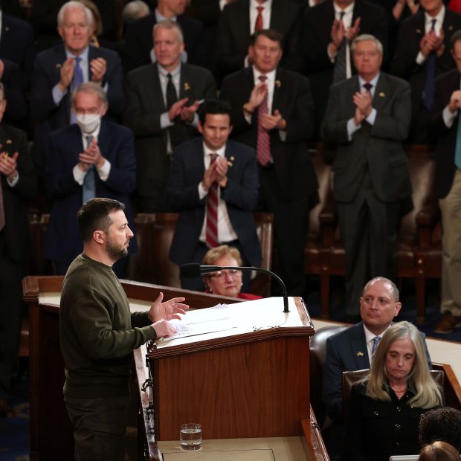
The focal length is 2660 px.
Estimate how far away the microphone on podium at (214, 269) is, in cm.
846.1
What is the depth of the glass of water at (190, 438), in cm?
786.7
